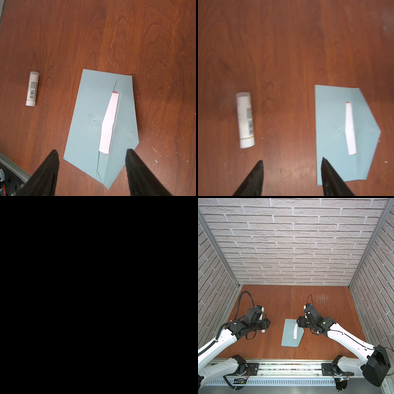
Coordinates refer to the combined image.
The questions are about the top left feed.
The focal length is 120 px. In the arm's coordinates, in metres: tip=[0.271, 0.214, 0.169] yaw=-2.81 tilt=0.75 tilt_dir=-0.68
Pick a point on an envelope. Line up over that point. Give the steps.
Envelope: pixel (88, 117)
Going straight down, the gripper lands at: (124, 128)
Offset right in the picture ~ -0.085 m
Offset up in the picture ~ 0.015 m
Picture right, in the arm's axes = (cos(yaw), sin(yaw)) = (cos(-2.81), sin(-2.81)) = (-0.946, -0.326)
Picture up, in the arm's axes = (-sin(yaw), cos(yaw)) = (0.326, -0.946)
Move = offset right * picture right + offset up * picture up = -0.085 * (-0.946, -0.326) + 0.015 * (0.326, -0.946) = (0.085, 0.014) m
Goal = tip + move = (0.271, 0.214) + (0.085, 0.014) = (0.356, 0.228) m
Length of the move = sqrt(0.085**2 + 0.014**2) = 0.086 m
Lined up already (within 0.02 m)? 0.086 >= 0.02, so no
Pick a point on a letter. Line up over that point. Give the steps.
Letter: pixel (108, 123)
Going straight down, the gripper lands at: (124, 128)
Offset right in the picture ~ -0.036 m
Offset up in the picture ~ 0.006 m
Picture right, in the arm's axes = (cos(yaw), sin(yaw)) = (cos(-2.81), sin(-2.81)) = (-0.946, -0.326)
Picture up, in the arm's axes = (-sin(yaw), cos(yaw)) = (0.326, -0.946)
Move = offset right * picture right + offset up * picture up = -0.036 * (-0.946, -0.326) + 0.006 * (0.326, -0.946) = (0.036, 0.006) m
Goal = tip + move = (0.271, 0.214) + (0.036, 0.006) = (0.307, 0.220) m
Length of the move = sqrt(0.036**2 + 0.006**2) = 0.036 m
Lined up already (within 0.02 m)? 0.036 >= 0.02, so no
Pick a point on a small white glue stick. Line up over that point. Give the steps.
Small white glue stick: pixel (32, 88)
Going straight down, the gripper lands at: (124, 128)
Offset right in the picture ~ -0.265 m
Offset up in the picture ~ 0.091 m
Picture right, in the arm's axes = (cos(yaw), sin(yaw)) = (cos(-2.81), sin(-2.81)) = (-0.946, -0.326)
Picture up, in the arm's axes = (-sin(yaw), cos(yaw)) = (0.326, -0.946)
Move = offset right * picture right + offset up * picture up = -0.265 * (-0.946, -0.326) + 0.091 * (0.326, -0.946) = (0.280, 0.000) m
Goal = tip + move = (0.271, 0.214) + (0.280, 0.000) = (0.551, 0.214) m
Length of the move = sqrt(0.280**2 + 0.000**2) = 0.280 m
Lined up already (within 0.02 m)? 0.280 >= 0.02, so no
